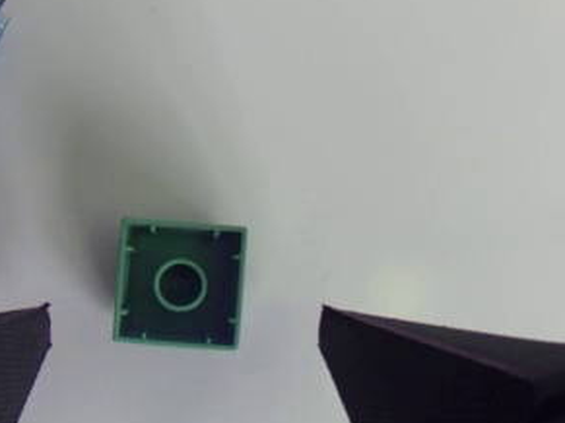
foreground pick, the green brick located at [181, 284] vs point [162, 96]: the green brick located at [181, 284]
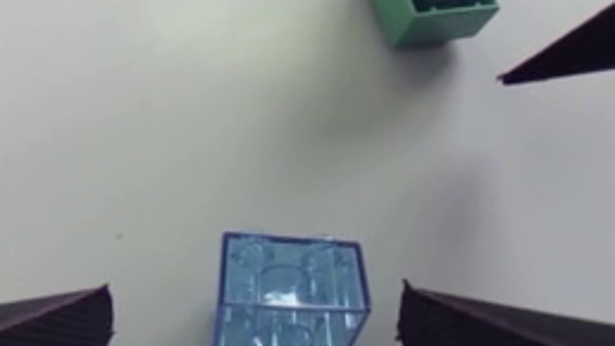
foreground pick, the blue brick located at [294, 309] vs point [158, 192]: the blue brick located at [294, 309]
